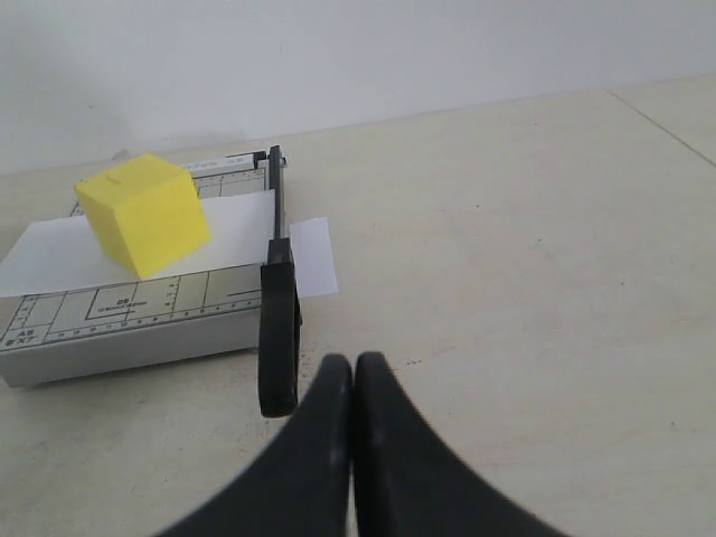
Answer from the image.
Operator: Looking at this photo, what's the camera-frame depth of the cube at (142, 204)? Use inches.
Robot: 14.6
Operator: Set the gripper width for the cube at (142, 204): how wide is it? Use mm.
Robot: 80
